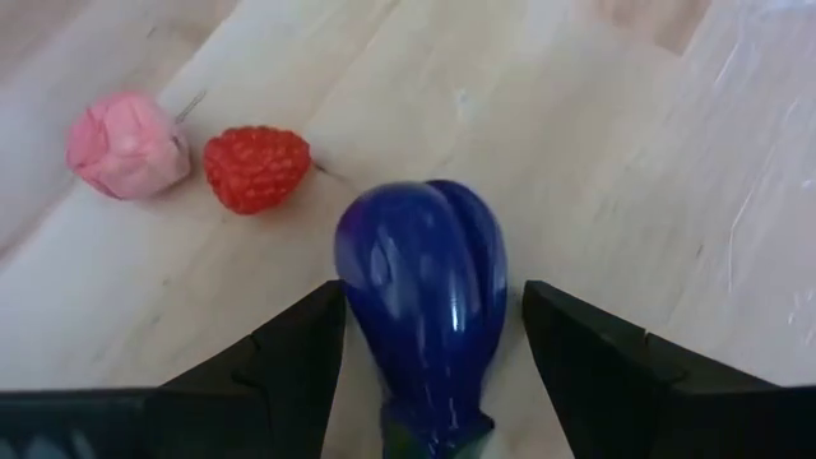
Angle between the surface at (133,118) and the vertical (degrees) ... 67 degrees
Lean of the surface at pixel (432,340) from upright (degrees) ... 72 degrees
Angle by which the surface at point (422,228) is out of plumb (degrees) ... 83 degrees
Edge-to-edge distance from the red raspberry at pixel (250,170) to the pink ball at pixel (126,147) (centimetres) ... 1.1 cm
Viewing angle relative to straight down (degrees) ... 15 degrees
